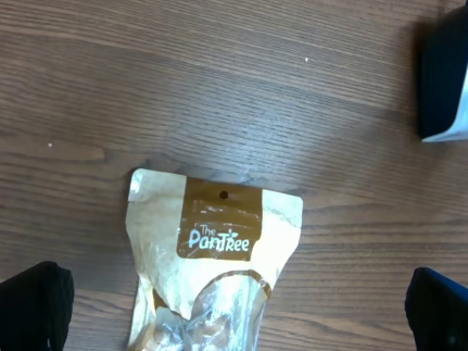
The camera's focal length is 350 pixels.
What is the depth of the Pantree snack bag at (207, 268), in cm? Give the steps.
Actual span: about 12.4 cm
Edges: (135, 260), (276, 277)
Apparent span = sqrt((276 - 135)^2 + (277 - 260)^2) = 142 px
Distance from the camera = focal length * actual span / apparent span = 350 * 12.4 / 142 = 30.6 cm
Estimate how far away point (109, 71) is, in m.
0.301
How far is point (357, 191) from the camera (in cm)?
34.6
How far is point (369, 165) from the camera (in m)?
0.347
